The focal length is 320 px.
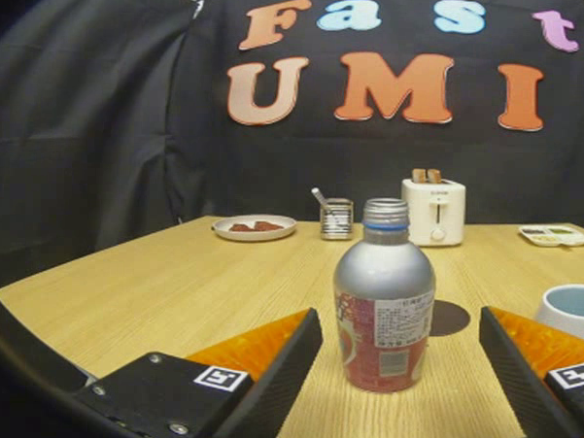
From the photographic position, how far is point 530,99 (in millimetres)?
652

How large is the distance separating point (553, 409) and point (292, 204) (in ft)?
3.079

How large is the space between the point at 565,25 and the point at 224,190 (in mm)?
1300

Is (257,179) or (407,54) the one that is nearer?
(407,54)

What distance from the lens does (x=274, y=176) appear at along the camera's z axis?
97.5cm

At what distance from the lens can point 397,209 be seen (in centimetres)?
17.9

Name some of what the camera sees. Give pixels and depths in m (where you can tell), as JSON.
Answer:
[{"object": "cup", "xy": [583, 312]}, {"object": "plate", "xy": [254, 227]}, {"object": "counter", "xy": [169, 288], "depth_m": 0.435}, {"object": "dark round coaster", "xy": [453, 318], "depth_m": 0.309}, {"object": "toaster", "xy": [433, 211], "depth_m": 0.573}, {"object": "bottle", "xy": [384, 298], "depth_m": 0.174}]

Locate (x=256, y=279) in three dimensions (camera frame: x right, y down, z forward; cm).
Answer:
(-5.8, 10.3, 47.4)

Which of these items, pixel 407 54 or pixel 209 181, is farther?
pixel 209 181

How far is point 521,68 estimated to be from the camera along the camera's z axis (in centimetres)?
63.8

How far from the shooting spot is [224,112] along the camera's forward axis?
991 mm

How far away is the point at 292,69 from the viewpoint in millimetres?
882

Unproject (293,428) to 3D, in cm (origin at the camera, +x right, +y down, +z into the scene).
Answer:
(-1.4, 16.5, 17.6)

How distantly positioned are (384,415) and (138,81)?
118.0 cm

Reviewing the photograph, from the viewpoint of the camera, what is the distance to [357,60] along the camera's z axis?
31.91 inches

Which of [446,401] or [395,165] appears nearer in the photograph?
[446,401]

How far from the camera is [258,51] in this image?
90.9cm

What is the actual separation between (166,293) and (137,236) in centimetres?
72.0
